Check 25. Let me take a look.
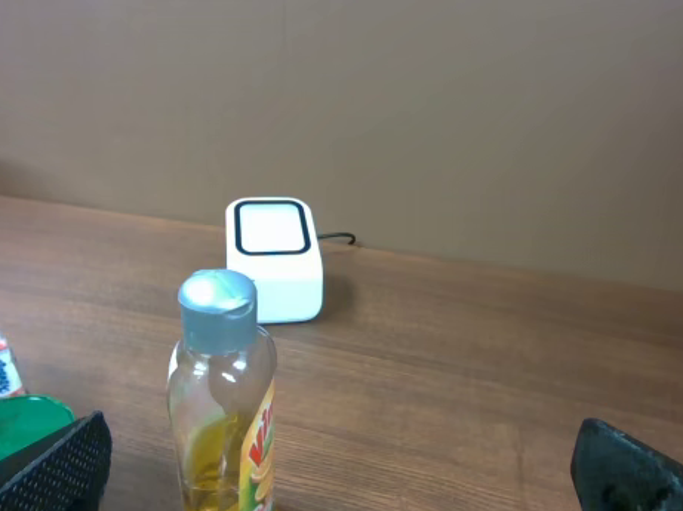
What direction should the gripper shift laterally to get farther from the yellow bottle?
right
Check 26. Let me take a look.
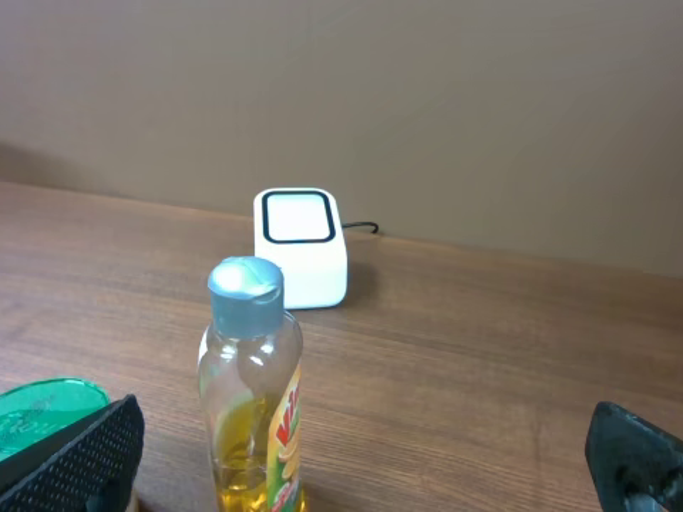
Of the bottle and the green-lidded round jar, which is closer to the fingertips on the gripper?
bottle
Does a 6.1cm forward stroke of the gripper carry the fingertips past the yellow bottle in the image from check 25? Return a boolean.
false
